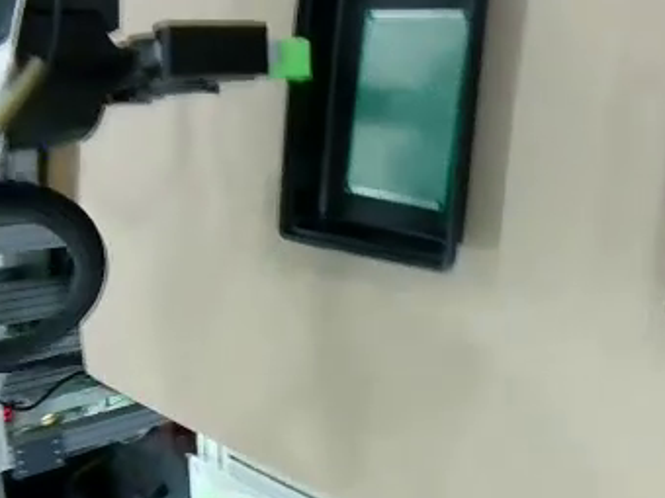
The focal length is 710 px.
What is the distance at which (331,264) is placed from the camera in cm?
47.6

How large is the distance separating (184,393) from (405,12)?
383 mm

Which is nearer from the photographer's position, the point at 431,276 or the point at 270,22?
the point at 431,276

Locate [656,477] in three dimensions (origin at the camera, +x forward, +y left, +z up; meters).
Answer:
(0.324, -0.168, -0.118)

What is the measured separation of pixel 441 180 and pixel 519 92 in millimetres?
71

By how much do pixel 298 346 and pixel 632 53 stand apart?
1.003 ft

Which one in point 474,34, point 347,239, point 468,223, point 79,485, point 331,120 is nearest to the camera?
point 474,34

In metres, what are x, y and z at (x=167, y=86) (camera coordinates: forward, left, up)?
(0.342, 0.084, 0.082)

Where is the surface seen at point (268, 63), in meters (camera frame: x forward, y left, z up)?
(0.363, 0.035, 0.098)

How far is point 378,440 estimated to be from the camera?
1.506 feet

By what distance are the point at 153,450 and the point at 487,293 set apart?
2213mm

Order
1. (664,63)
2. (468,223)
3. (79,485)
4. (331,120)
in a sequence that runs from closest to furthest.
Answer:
(664,63) < (468,223) < (331,120) < (79,485)

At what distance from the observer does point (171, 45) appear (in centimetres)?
31.7

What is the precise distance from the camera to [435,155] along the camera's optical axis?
1.339 feet

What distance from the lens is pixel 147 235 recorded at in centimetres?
63.9

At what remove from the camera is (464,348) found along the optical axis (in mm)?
406

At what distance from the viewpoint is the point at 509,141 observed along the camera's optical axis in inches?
14.77

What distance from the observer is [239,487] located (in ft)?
2.566

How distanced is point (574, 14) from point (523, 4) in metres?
0.032

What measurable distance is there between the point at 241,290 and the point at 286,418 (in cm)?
10.6

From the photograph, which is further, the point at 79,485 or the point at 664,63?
the point at 79,485

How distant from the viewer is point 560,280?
359 mm

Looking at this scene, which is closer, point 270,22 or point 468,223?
point 468,223
